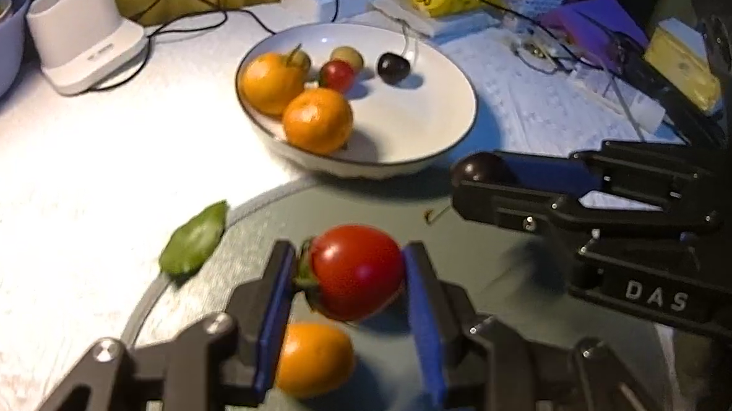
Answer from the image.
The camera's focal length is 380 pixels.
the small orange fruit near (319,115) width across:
0.042 meters
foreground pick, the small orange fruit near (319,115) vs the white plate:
the small orange fruit
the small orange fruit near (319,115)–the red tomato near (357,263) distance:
0.128 meters
